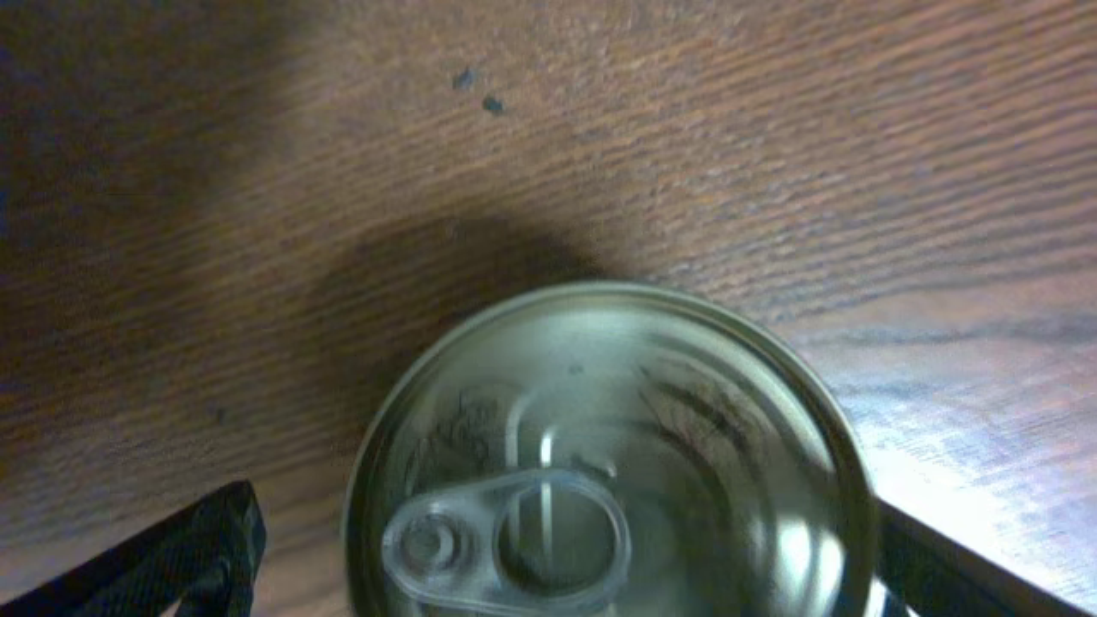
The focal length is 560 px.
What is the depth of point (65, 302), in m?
0.116
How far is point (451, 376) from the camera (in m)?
0.080
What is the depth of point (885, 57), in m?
0.113
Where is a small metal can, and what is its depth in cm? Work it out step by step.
Position in the image: (611, 470)
Endpoints: (362, 449), (856, 449)
Apparent size = 856 - 362 = 494 px
Actual size: about 7.2 cm
Depth = focal length * actual size / apparent size = 560 * 7.2 / 494 = 8.2 cm
